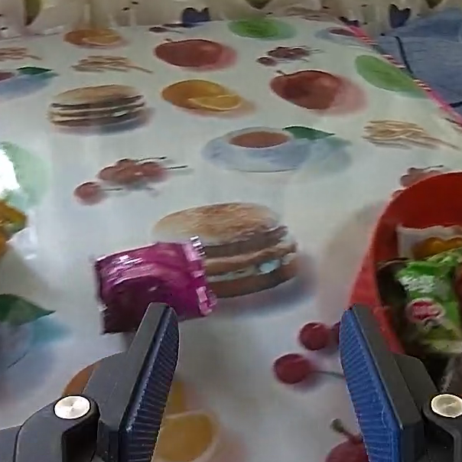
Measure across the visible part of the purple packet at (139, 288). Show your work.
Physical span: about 5.9 cm
Edge pixels: (98, 297), (205, 274)
Span in pixels = sqrt((205 - 98)^2 + (297 - 274)^2) = 109 px
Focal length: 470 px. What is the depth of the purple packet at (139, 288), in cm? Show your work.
Depth = focal length * physical span / span in pixels = 470 * 5.9 / 109 = 25.4 cm
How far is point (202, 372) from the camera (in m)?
0.234
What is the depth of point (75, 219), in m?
0.308
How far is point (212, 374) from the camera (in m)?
0.234
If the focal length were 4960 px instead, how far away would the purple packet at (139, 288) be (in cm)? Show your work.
Depth = focal length * physical span / span in pixels = 4960 * 5.9 / 109 = 268.5 cm
